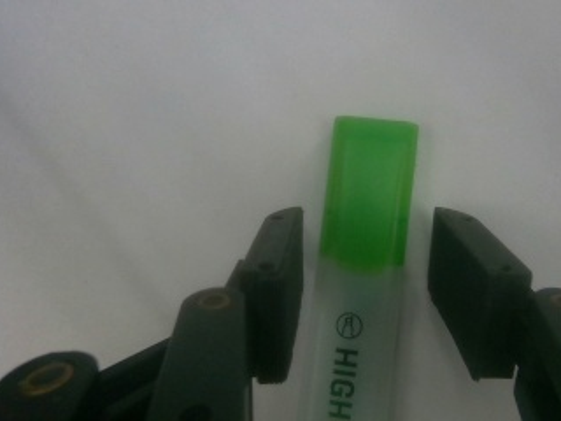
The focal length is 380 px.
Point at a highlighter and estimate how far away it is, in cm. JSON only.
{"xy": [355, 313], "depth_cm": 9.9}
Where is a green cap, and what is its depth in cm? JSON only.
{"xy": [372, 153], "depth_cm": 11.2}
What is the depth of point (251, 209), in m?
0.127
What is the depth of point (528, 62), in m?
0.120
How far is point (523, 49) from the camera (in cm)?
12.0
